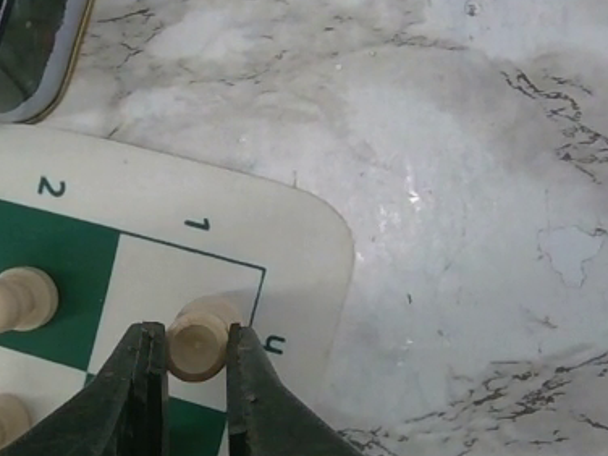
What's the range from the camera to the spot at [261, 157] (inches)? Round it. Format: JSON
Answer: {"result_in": 7}
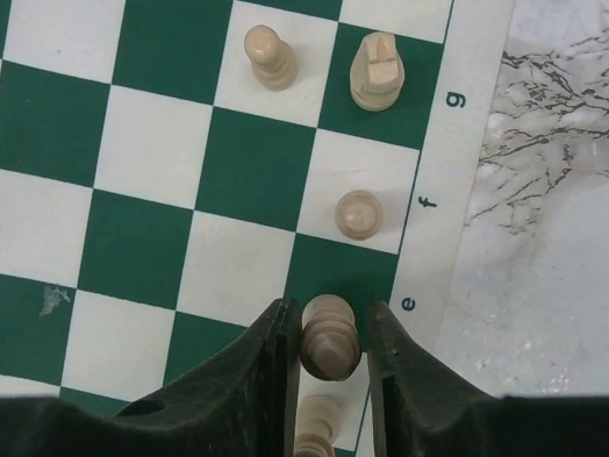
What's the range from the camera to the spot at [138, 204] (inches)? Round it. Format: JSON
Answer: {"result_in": 7}
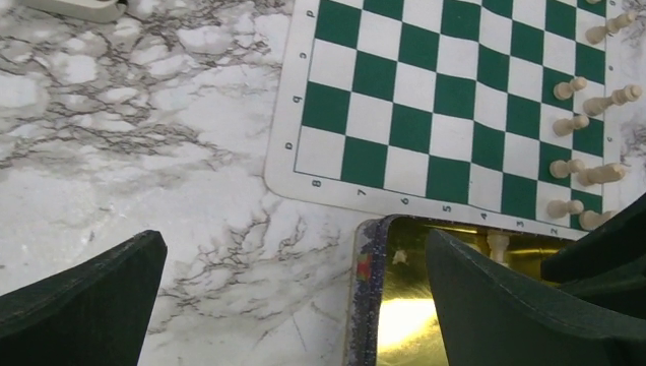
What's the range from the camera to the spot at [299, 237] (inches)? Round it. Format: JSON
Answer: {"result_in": 13}
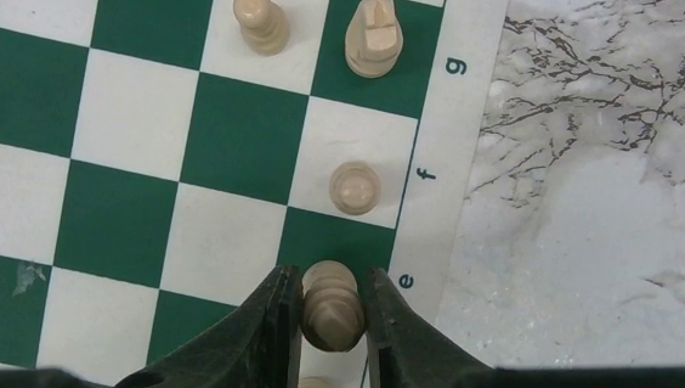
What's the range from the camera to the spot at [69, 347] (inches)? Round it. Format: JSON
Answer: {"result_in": 7}
